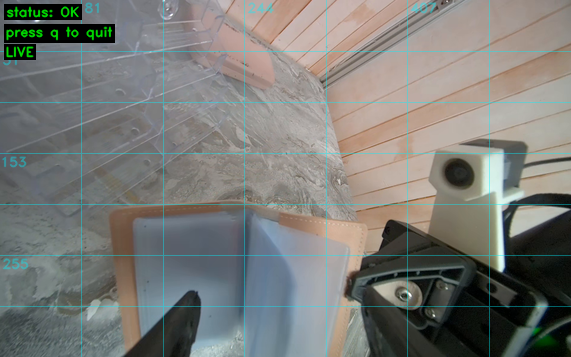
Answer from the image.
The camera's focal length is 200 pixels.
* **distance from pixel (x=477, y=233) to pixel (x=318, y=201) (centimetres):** 32.8
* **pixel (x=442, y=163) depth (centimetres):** 14.7
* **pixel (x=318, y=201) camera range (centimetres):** 46.3
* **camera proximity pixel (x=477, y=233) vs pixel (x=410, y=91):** pixel (x=477, y=233)
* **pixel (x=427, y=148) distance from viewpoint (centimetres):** 58.4
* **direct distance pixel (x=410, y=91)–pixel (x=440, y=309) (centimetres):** 61.3
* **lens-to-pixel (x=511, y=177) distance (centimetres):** 13.2
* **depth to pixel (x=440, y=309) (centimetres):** 13.4
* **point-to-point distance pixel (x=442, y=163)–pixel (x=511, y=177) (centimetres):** 3.7
